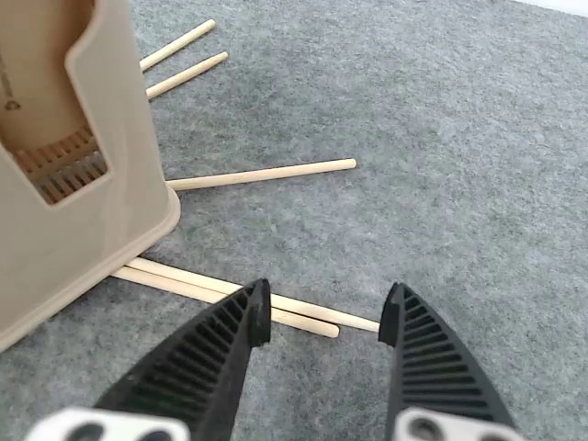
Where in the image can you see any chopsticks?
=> 200,292
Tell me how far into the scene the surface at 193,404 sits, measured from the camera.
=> 0.082 m.
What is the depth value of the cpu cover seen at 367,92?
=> I can't see the cpu cover here.
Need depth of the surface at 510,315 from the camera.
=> 0.195 m.
